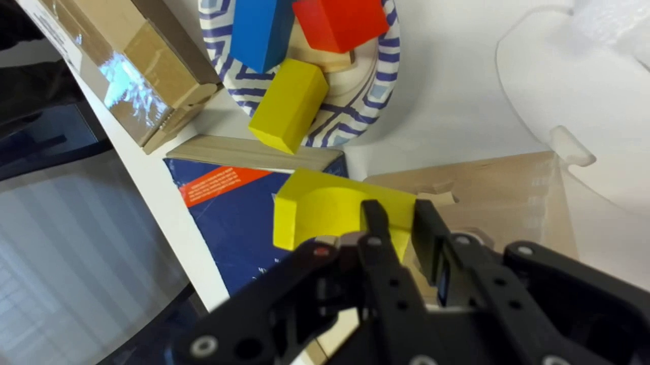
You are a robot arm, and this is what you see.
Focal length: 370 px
Estimate the camera's range to the held block seen at 332,210. Report lengths in cm.
Answer: ~17.9 cm
How far back from the lens is the spot at 301,16, in cm?
Answer: ~22.0 cm
What's the camera depth reading for the spot at 37,135, in cm?
Answer: ~257.8 cm
From this vantage point, how far off is the spot at 527,348, in cm?
Answer: ~7.3 cm
How distant is the held block seen at 332,210 from the spot at 301,16, in cm?
Answer: ~12.0 cm
